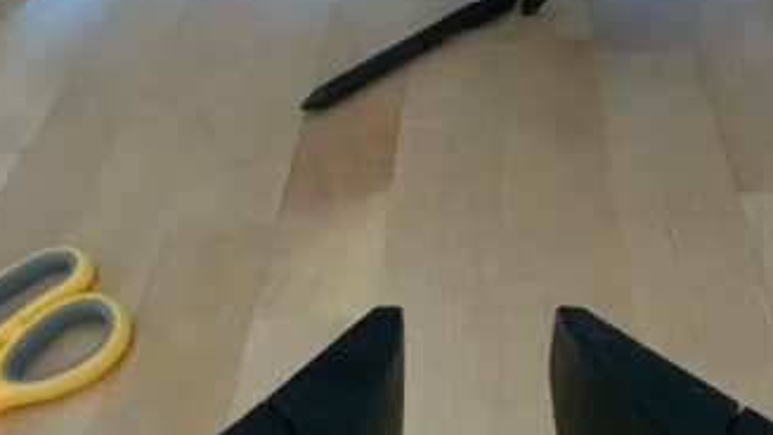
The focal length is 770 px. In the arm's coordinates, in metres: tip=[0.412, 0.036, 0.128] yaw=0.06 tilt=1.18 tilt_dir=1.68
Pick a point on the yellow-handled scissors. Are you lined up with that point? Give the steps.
Yellow-handled scissors: pixel (3, 355)
Spot straight below the gripper: below the image
Gap right in the image ≈ -0.175 m
Gap up in the image ≈ 0.100 m
Image right, in the arm's axes = (cos(yaw), sin(yaw)) = (cos(0.06), sin(0.06)) = (0.998, 0.060)
Image up, in the arm's axes = (-sin(yaw), cos(yaw)) = (-0.060, 0.998)
Move = gap right × image right + gap up × image up = -0.175 × (0.998, 0.060) + 0.100 × (-0.060, 0.998) = (-0.181, 0.089) m
Goal = tip + move = (0.412, 0.036) + (-0.181, 0.089) = (0.231, 0.125) m
Length of the move = √((-0.181)² + 0.089²) = 0.202 m
Lined up (within 0.02 m)? 0.202 ≥ 0.02, so no
